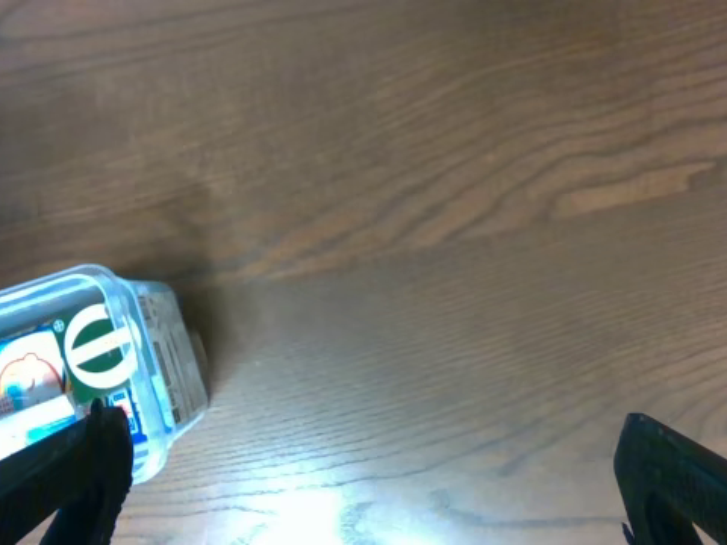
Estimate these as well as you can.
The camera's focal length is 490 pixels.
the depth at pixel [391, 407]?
370 mm
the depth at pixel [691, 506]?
73 mm
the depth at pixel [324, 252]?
377 mm
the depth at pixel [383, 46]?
373 mm
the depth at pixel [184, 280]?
389 mm
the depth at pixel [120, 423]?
93 mm
